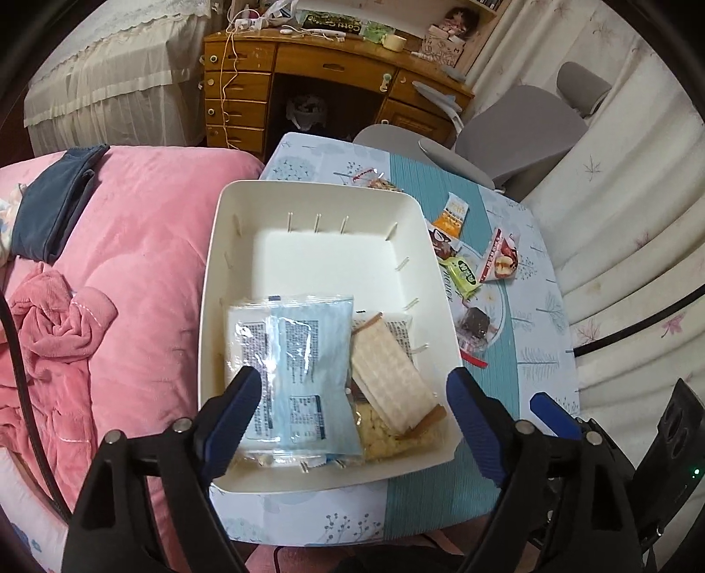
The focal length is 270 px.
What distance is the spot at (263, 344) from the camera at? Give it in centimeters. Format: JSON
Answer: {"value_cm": 23.2}
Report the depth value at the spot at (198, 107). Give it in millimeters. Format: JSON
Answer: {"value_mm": 941}
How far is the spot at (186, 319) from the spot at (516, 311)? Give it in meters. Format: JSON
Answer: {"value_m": 0.589}
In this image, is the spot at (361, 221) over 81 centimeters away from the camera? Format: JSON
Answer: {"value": false}
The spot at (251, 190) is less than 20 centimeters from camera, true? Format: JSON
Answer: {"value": false}
